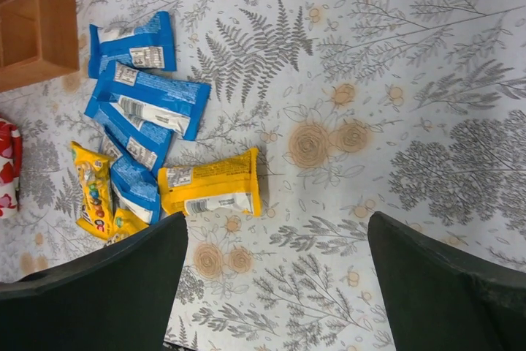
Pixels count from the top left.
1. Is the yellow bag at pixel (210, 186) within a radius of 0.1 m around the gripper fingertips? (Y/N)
N.
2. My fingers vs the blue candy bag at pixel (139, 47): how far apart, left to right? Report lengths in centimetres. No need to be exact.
Probably 16 cm to the left.
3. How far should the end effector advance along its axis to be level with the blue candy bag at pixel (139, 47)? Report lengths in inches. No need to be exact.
Around 10 in to go.
